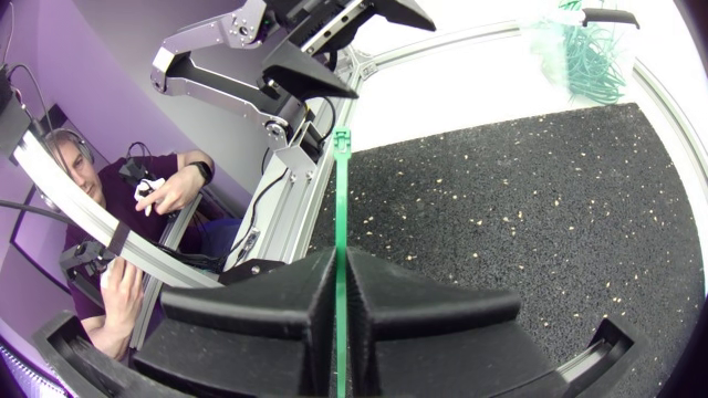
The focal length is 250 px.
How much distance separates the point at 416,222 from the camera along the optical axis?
30.1 centimetres

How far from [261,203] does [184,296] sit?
1.693 ft

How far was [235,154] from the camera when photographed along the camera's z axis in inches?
54.24

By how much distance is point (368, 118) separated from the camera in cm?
51.8

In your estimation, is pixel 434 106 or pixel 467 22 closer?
pixel 434 106

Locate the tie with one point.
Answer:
[342, 188]

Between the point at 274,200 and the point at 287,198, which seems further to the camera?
the point at 274,200

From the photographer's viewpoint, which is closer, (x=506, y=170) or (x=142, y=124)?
(x=506, y=170)

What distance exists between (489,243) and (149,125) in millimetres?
1487

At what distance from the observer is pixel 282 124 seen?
1.193 feet

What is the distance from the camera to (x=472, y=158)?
31.1cm

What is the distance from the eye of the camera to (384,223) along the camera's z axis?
32.6cm

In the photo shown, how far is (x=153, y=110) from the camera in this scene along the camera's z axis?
976mm

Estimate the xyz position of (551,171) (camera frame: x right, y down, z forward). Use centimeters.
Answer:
(25.6, -1.8, 23.2)

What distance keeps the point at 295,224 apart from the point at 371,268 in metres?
0.32

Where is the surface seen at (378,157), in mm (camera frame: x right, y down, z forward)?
(58, -48, 412)

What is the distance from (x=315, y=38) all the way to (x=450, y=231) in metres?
0.24

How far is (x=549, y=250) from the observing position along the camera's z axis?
0.19 meters
